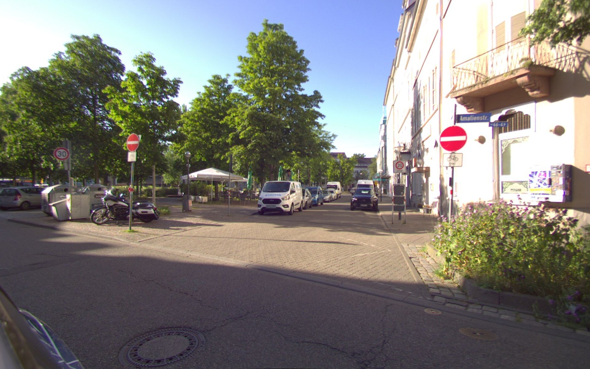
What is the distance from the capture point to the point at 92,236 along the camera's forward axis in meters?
9.20

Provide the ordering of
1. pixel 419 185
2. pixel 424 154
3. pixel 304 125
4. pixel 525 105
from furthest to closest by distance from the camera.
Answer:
pixel 304 125, pixel 419 185, pixel 424 154, pixel 525 105

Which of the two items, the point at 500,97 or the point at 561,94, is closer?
the point at 561,94

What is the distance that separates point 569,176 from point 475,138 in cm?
363

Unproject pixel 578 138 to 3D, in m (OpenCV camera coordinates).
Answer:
(7.85, -1.20, 8.35)

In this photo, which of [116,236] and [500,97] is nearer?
[116,236]

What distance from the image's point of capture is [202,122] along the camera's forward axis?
28.3m

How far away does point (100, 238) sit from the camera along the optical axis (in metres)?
8.86

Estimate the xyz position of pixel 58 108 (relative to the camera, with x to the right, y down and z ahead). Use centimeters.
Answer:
(-1420, -446, 1878)

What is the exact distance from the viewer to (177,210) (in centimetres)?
1706

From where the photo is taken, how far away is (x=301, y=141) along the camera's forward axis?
24608mm

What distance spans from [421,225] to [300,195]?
370 inches

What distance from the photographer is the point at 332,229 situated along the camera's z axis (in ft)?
35.3

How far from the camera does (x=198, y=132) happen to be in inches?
1104

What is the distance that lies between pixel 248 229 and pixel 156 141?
7.95 m

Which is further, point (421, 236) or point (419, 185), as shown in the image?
point (419, 185)

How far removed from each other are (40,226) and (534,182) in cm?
1729

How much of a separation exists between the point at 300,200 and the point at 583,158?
13.8 m

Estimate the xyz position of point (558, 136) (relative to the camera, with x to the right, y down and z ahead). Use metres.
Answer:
(7.70, -1.32, 8.79)

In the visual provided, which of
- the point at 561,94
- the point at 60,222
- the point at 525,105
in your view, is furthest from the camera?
the point at 60,222

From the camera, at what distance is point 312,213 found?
17651mm

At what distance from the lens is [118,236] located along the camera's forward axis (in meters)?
9.00

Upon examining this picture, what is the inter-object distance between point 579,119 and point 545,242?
660 cm
